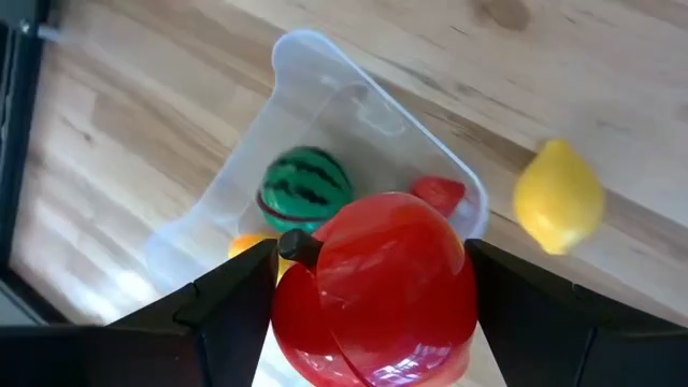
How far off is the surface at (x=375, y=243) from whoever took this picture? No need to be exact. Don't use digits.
nine centimetres
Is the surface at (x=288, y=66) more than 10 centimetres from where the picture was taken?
yep
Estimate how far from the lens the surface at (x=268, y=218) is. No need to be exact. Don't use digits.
twenty-three centimetres
